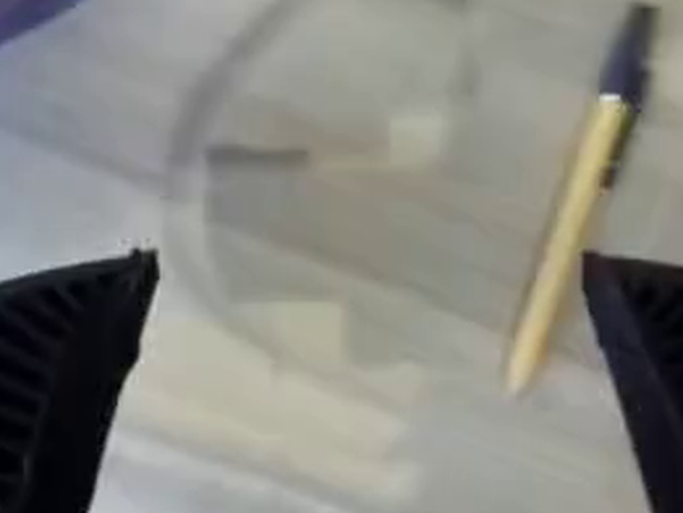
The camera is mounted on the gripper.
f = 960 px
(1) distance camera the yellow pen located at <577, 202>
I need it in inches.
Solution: It's about 13.3 inches away.
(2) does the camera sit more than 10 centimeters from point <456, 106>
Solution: Yes.
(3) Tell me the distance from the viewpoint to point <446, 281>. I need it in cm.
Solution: Depth: 35.3 centimeters.
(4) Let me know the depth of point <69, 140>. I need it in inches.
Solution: Looks like 13.4 inches.
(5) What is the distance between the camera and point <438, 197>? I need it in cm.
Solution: 34.4 centimeters from the camera.
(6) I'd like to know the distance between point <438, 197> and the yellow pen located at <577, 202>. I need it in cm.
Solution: About 4.9 centimeters.
